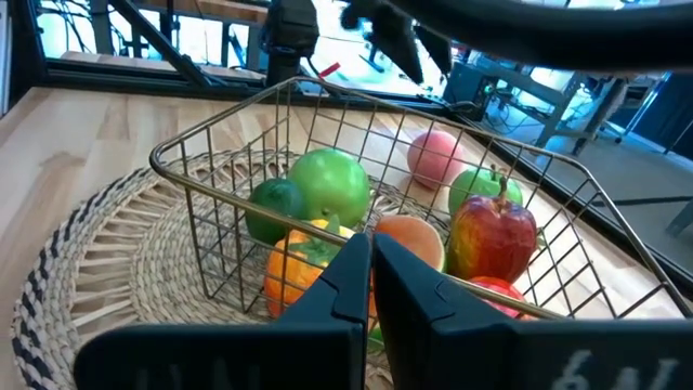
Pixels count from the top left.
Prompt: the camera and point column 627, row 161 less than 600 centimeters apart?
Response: Yes.

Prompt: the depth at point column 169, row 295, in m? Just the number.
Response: 0.266

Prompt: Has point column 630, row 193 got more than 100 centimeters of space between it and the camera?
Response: Yes.

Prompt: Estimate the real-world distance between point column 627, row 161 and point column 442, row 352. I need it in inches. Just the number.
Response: 178.7

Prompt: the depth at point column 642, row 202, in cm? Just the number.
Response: 275.0

